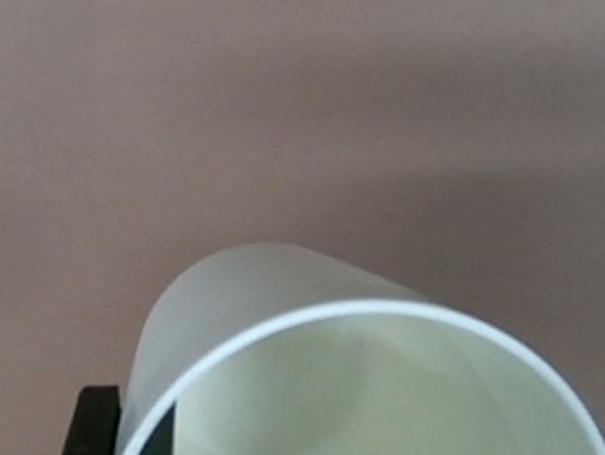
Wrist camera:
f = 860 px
From where the picture was taken, the spot at pixel x=550, y=72 is about 383 mm away.
A straight line from the spot at pixel x=306, y=16 to the spot at pixel x=329, y=41 would be 14 mm long.
Looking through the camera, the spot at pixel x=306, y=16 is about 361 mm away.
